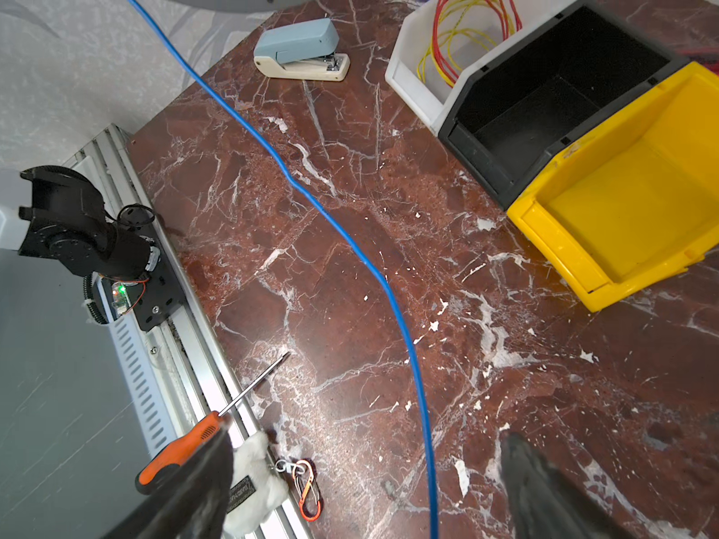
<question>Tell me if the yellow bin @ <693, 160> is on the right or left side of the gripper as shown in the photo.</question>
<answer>right</answer>
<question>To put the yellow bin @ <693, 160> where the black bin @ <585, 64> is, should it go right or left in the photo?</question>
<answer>left</answer>
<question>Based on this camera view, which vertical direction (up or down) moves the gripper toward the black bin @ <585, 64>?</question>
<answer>up</answer>
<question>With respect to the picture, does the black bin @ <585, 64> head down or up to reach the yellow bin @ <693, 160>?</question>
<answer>down</answer>
